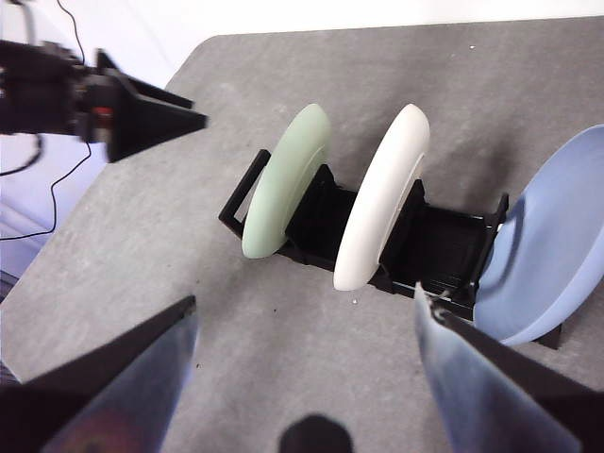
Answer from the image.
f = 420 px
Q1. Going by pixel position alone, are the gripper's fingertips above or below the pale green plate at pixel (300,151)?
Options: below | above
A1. below

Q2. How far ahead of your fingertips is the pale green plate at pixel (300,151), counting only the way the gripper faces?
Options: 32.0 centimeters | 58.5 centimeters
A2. 32.0 centimeters

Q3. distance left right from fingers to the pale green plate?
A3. left 0.8 centimeters

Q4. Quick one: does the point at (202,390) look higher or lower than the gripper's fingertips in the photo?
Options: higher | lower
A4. lower

